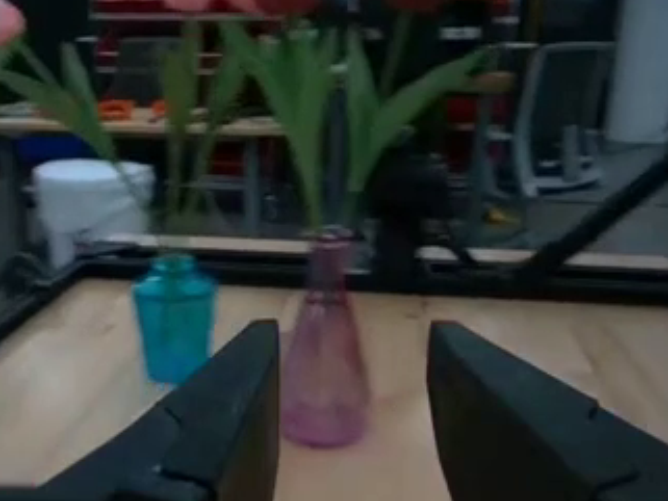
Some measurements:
<question>How far away does the surface at (406, 356) sit from the point where this was shot? Measure in inches. Roughly is fine. Say it as you would aloud.</question>
<answer>Twenty-four inches.</answer>
<question>Distance from camera to the surface at (78, 304) minus distance to the surface at (123, 373): what is it? Measure in inches. Roughly is fine. Say it as you would aloud.</question>
<answer>Five inches.</answer>
<question>Give me the range from the camera to the white bucket located at (92, 200). Measure in inches. Roughly is fine. Say it as you would aloud.</question>
<answer>One hundred inches.</answer>
<question>What's farther from the viewpoint: the surface at (454, 339) or the surface at (7, 364)?</question>
<answer>The surface at (7, 364).</answer>
